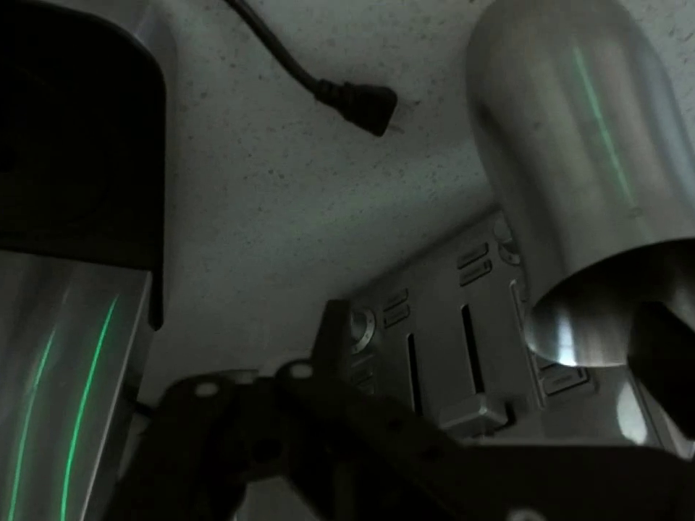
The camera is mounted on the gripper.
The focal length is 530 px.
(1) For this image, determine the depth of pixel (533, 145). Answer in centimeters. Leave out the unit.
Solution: 19.4
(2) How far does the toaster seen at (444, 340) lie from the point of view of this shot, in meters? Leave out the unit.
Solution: 0.333
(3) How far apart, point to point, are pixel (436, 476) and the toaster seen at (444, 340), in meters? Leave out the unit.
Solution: 0.261
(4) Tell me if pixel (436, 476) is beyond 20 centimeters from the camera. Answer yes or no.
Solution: no
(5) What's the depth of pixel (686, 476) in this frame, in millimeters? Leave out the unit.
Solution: 74
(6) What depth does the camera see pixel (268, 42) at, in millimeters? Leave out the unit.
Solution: 255
